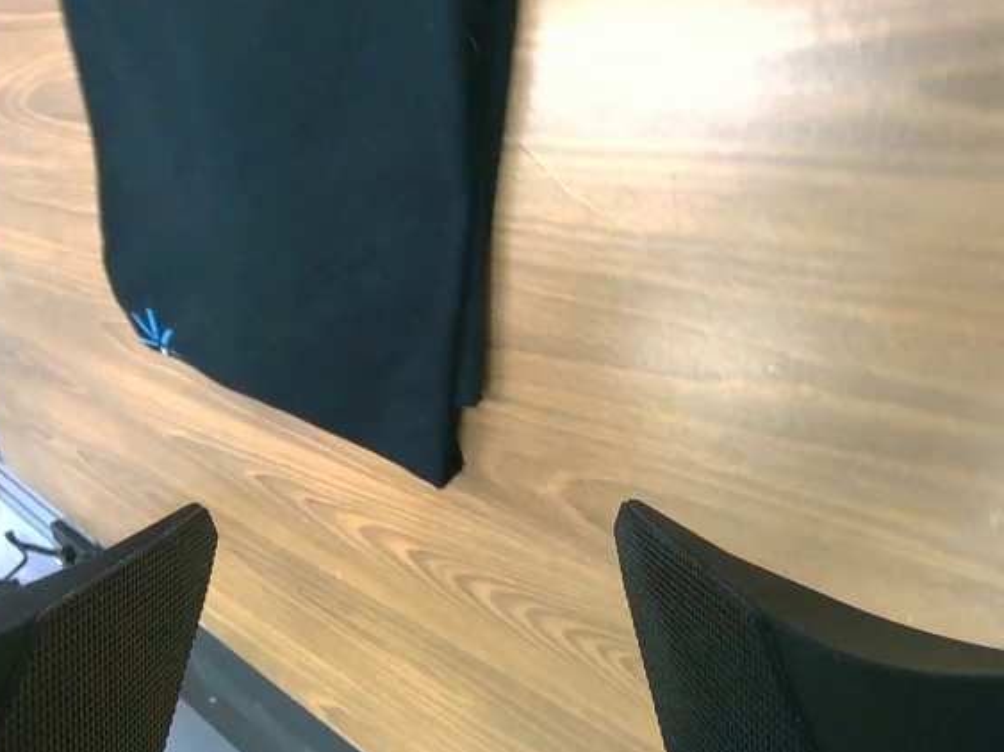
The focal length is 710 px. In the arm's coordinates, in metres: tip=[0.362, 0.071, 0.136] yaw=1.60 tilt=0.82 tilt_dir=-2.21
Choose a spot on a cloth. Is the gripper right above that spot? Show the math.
Cloth: at (300, 147)
Going straight down, the gripper lands at: (647, 376)
Error right in the image ≈ -0.142 m
Error up in the image ≈ 0.069 m
Image right, in the arm's axes = (cos(yaw), sin(yaw)) = (cos(1.60), sin(1.60)) = (-0.029, 1.000)
Image up, in the arm's axes = (-sin(yaw), cos(yaw)) = (-1.000, -0.029)
Move = error right × image right + error up × image up = -0.142 × (-0.029, 1.000) + 0.069 × (-1.000, -0.029) = (-0.065, -0.144) m
Target = tip + move = (0.362, 0.071) + (-0.065, -0.144) = (0.297, -0.073) m
Distance to move = √((-0.065)² + (-0.144)²) = 0.158 m
Lined up (within 0.02 m)? 0.158 ≥ 0.02, so no
